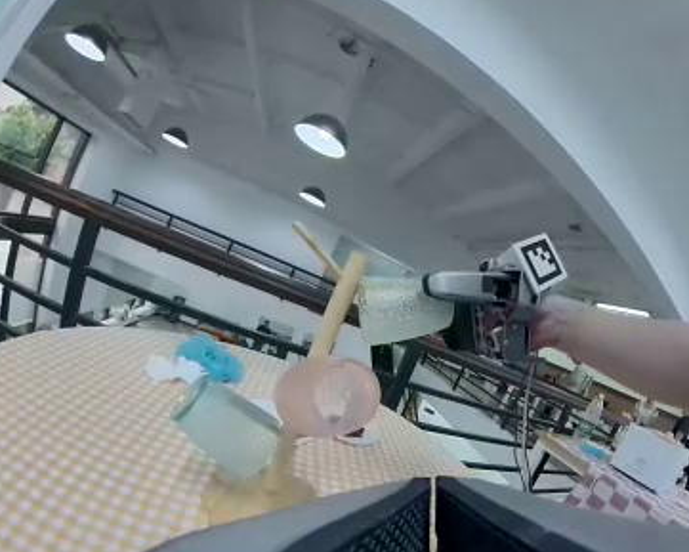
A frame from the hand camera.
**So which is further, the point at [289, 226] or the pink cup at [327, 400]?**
the point at [289, 226]

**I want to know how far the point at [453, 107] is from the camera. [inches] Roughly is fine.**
approx. 130 inches

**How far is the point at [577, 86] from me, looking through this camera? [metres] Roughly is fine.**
approx. 1.22 metres

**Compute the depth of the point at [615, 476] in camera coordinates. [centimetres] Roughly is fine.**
approx. 68 centimetres

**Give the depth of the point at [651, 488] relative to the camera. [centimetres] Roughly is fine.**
approx. 57 centimetres

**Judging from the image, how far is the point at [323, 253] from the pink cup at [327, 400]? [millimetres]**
approx. 146 millimetres

